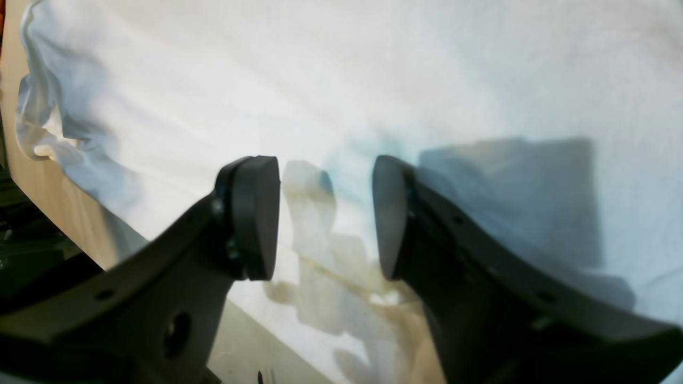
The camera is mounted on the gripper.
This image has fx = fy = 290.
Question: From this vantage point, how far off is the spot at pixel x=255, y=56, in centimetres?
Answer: About 13.7 centimeters

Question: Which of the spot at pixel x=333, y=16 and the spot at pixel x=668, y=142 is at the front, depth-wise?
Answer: The spot at pixel x=668, y=142

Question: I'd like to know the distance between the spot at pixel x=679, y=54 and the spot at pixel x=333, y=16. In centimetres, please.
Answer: About 10.4 centimeters

